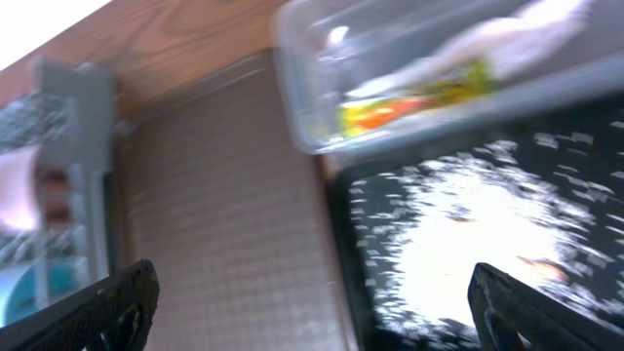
Depth ordering question: the point at (618, 202) in front of the point at (83, 106) relative to the camera?
Options: No | Yes
Yes
Which lies at the greater depth: the point at (484, 55) or the point at (140, 315)?
Options: the point at (484, 55) | the point at (140, 315)
the point at (484, 55)
Is it the case that the point at (413, 299) is closer to the camera than the point at (223, 155)?
Options: Yes | No
Yes
Along the viewing direction, how far away is the point at (588, 163)?
Options: 25.2 cm | 148.0 cm | 82.0 cm | 45.4 cm
25.2 cm
